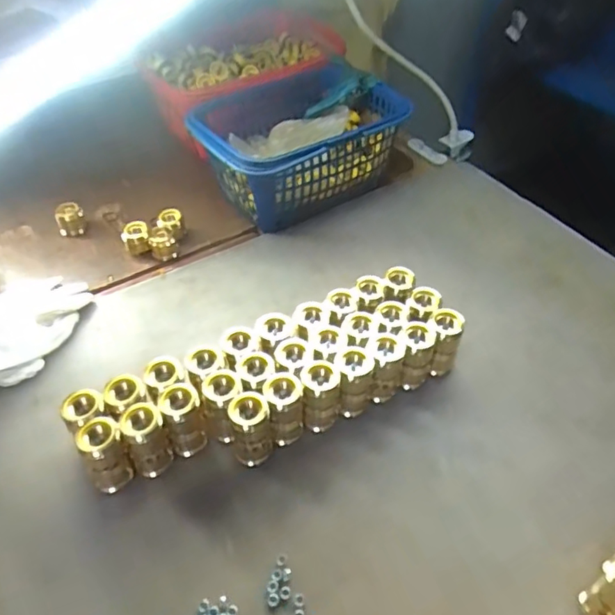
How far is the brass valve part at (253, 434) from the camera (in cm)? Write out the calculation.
Edge pixels: (245, 391), (256, 467)
Physical size ≈ 6.2 cm
Size in the image = √((256 − 245)² + (467 − 391)²) = 77 px
Focal length ≈ 550 px
Depth = focal length × physical size / size in the image = 550 × 6.2 / 77 = 44.3 cm
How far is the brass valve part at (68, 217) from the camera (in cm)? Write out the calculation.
Edge pixels: (70, 201), (70, 237)
Physical size ≈ 4.4 cm
Size in the image = 237 − 201 = 36 px
Depth = focal length × physical size / size in the image = 550 × 4.4 / 36 = 67.2 cm
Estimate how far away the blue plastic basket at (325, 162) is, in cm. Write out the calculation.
Edge pixels: (217, 181), (406, 97)
Physical size ≈ 26.7 cm
Size in the image = √((406 − 217)² + (181 − 97)²) = 207 px
Depth = focal length × physical size / size in the image = 550 × 26.7 / 207 = 70.9 cm
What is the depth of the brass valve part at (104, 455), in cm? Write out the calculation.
Edge pixels: (90, 420), (119, 490)
Physical size ≈ 5.9 cm
Size in the image = √((119 − 90)² + (490 − 420)²) = 76 px
Depth = focal length × physical size / size in the image = 550 × 5.9 / 76 = 42.7 cm
